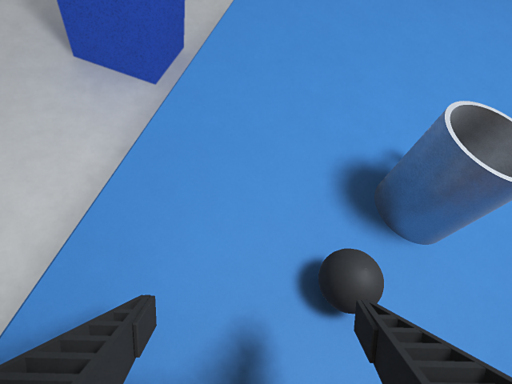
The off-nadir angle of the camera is 36 degrees.
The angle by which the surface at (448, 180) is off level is 89 degrees.
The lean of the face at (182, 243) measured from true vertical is 90 degrees.
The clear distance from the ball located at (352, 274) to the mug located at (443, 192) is 60 mm.
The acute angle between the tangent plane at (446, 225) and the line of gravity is 1 degree.
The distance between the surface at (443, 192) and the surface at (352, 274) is 92 mm.
